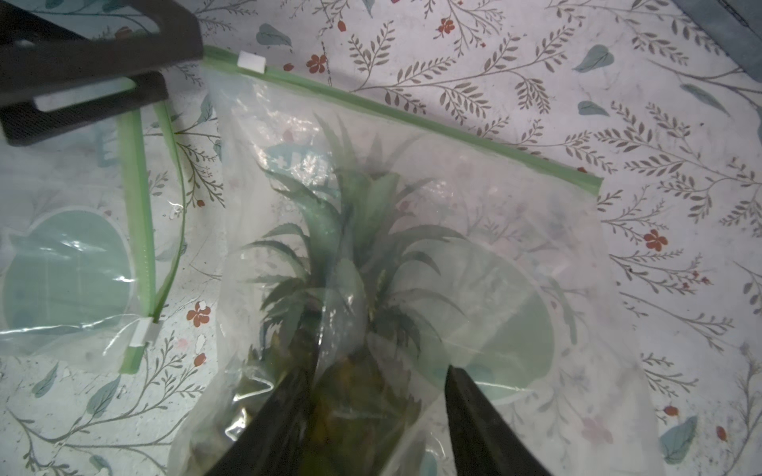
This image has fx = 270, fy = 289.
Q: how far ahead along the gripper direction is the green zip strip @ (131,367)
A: Still 0.039 m.
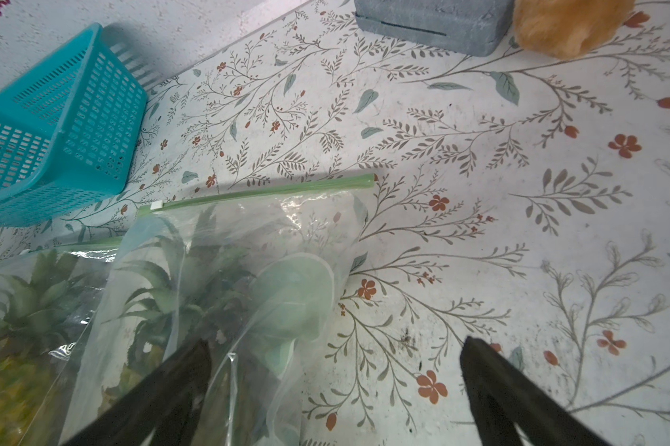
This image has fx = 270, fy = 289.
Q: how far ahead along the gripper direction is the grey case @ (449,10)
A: Still 0.230 m.
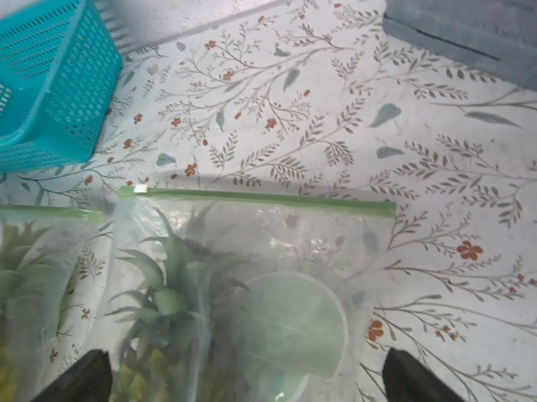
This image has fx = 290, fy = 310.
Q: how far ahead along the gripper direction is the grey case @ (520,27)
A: Still 0.203 m.
